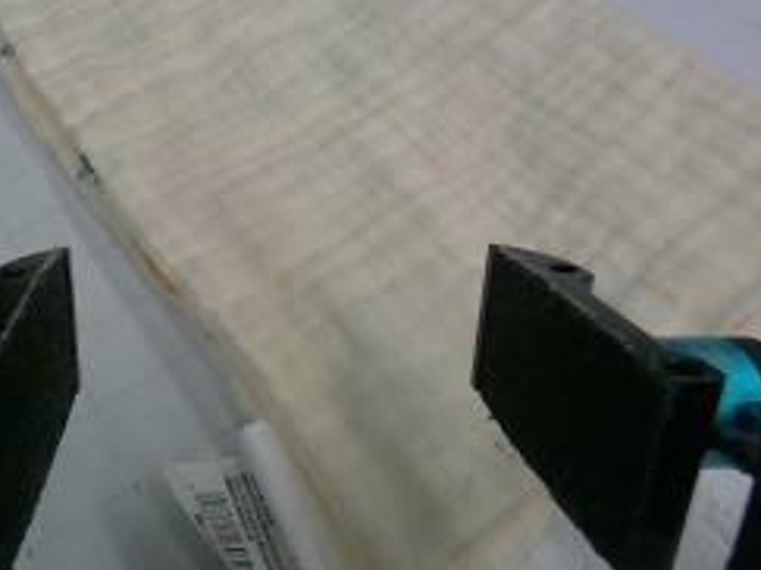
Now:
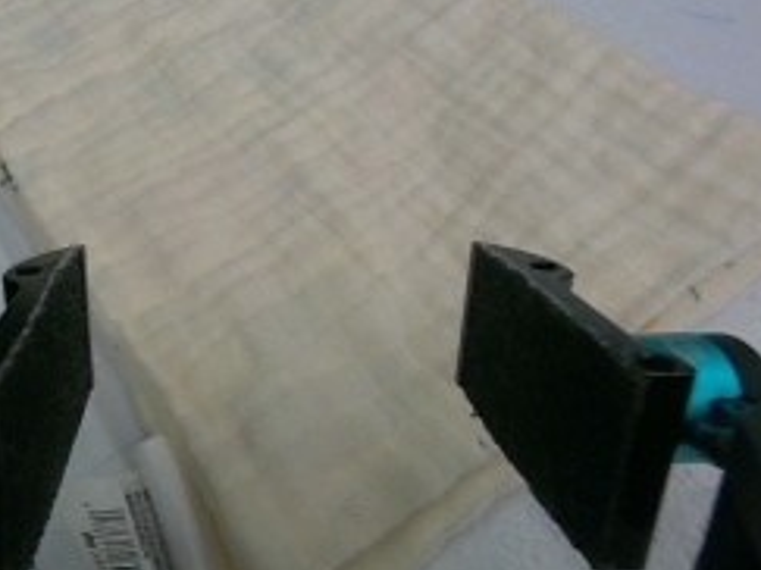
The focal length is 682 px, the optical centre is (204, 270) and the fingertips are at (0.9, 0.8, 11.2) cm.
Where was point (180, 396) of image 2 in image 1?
[283, 381]
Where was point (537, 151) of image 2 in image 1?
[620, 153]
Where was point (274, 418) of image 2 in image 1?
[379, 403]
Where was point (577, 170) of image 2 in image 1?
[663, 172]
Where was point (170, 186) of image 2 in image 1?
[254, 180]
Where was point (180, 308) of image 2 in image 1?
[275, 297]
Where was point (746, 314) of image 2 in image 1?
out of view
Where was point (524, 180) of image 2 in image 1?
[608, 180]
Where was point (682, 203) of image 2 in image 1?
out of view
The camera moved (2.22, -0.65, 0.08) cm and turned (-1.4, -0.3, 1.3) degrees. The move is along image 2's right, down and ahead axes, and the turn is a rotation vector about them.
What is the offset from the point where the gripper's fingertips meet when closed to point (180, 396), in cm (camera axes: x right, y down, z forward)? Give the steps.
Match in image 1: (283, 381)
Lens distortion: small
With the camera's turn undone = (283, 381) rotated by (1.4, 0.3, -1.3) degrees = (289, 362)
Disparity in x = 289 - 180 = 109 px
Pixels from centre = 289 - 204 = 85 px
Depth = (focal length × move right - pixels from centre × move ahead) / disparity = (682 × 2.22 - 85 × 0.08) / 109 = (1514.04 - 6.8) / 109 = 1507.24 / 109 = 13.8 cm
Right of the camera = (x - centre x) × depth / focal length = (180 - 204) × 13.8 / 682 = -0.5 cm
Down from the camera = (y - centre y) × depth / focal length = (396 - 270) × 13.8 / 682 = 2.5 cm
From the fingertips = (right, down, depth) - fingertips = (-0.5, 2.5, 13.8) - (0.9, 0.8, 11.2) = (-1.4, 1.7, 2.6) cm
Between the fingers? no
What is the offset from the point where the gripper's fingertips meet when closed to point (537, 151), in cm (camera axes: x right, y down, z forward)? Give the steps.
Match in image 1: (620, 153)
Lens distortion: small
With the camera's turn undone = (620, 153) rotated by (1.4, 0.3, -1.3) degrees = (624, 126)
Disparity in x = 624 - 537 = 87 px
Pixels from centre = 624 - 204 = 420 px
Depth = (focal length × move right - pixels from centre × move ahead) / disparity = (682 × 2.22 - 420 × 0.08) / 87 = (1514.04 - 33.6) / 87 = 1480.44 / 87 = 17.0 cm
Right of the camera = (x - centre x) × depth / focal length = (537 - 204) × 17.0 / 682 = 8.3 cm
Down from the camera = (y - centre y) × depth / focal length = (151 - 270) × 17.0 / 682 = -3.0 cm
From the fingertips = (right, down, depth) - fingertips = (8.3, -3.0, 17.0) - (0.9, 0.8, 11.2) = (7.4, -3.8, 5.8) cm
Between the fingers? no
